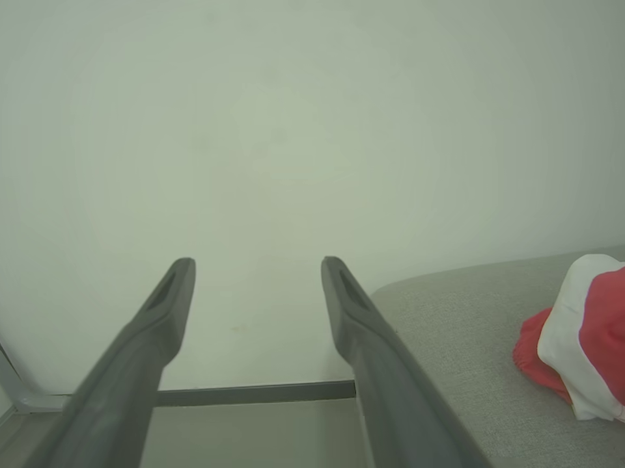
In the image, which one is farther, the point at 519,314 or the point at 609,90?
the point at 609,90

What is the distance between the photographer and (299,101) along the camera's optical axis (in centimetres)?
53.2

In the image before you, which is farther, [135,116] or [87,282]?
[87,282]

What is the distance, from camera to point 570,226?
58.4 centimetres

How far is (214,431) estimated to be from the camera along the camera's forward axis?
2.215ft

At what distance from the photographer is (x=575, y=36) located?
496 millimetres

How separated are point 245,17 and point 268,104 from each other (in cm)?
12.7

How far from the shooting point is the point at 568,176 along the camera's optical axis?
0.558 meters

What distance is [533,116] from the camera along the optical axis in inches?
20.95

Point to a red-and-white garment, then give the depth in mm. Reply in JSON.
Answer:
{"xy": [616, 337], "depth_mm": 228}

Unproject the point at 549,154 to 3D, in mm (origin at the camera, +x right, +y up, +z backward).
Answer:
(368, 123, -548)

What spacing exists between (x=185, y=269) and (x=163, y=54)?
1.794 feet

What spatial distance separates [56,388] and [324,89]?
1.000 metres

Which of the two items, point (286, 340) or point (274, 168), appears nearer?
point (274, 168)

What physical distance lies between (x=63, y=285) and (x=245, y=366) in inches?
18.21

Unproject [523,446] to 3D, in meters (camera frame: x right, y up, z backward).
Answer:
(0.166, -0.167, -0.253)

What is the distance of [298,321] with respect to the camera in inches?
26.33

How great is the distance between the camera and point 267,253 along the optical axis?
0.620 meters
